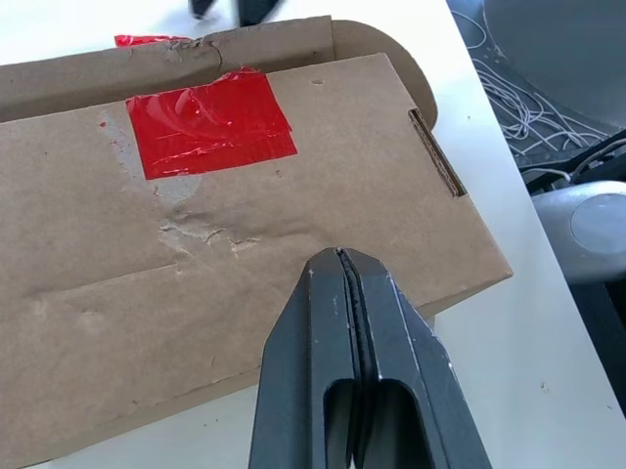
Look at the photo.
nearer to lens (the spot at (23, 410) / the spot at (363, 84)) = The spot at (23, 410).
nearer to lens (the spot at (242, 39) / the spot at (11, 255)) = The spot at (11, 255).
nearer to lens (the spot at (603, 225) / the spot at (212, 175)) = The spot at (212, 175).
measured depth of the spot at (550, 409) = 140 millimeters.
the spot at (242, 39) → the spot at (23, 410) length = 117 millimeters.
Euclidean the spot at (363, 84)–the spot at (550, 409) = 134 millimeters.
